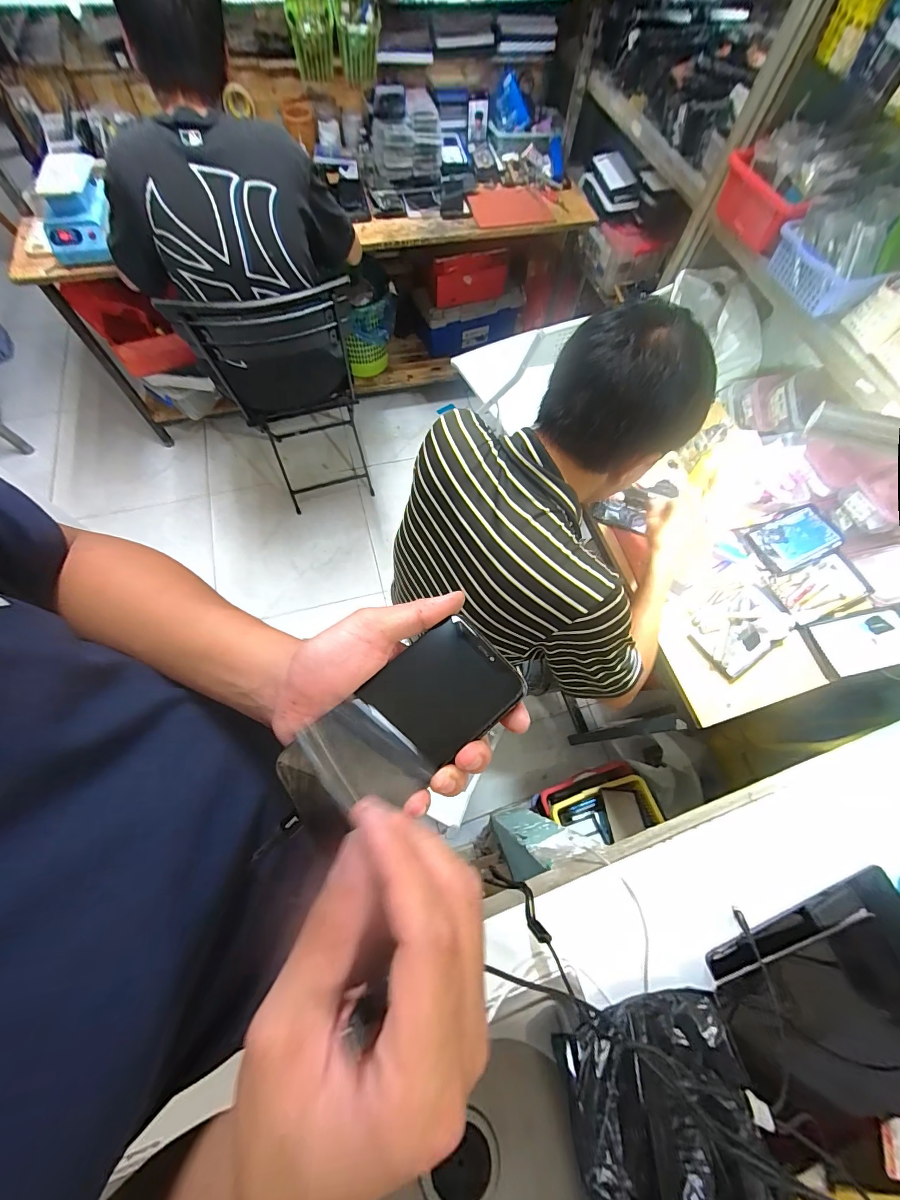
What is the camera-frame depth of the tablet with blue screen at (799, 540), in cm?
80.8
